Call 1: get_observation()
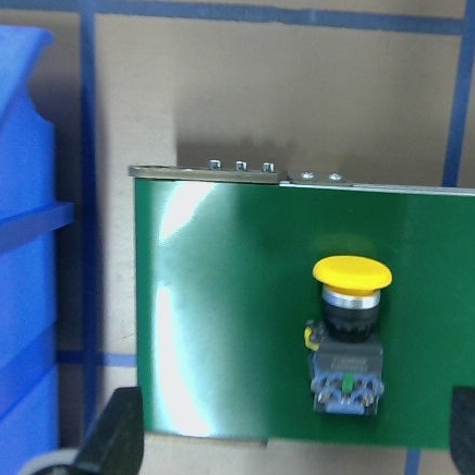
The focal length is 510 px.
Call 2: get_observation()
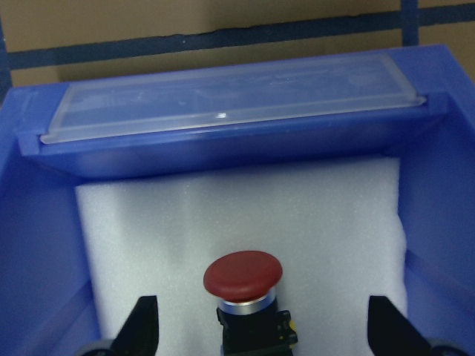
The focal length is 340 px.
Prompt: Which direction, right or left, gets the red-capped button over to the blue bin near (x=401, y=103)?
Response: Right.

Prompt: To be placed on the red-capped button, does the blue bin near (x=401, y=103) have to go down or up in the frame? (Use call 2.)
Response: Down.

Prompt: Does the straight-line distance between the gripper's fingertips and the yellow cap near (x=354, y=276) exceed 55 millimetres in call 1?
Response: Yes.

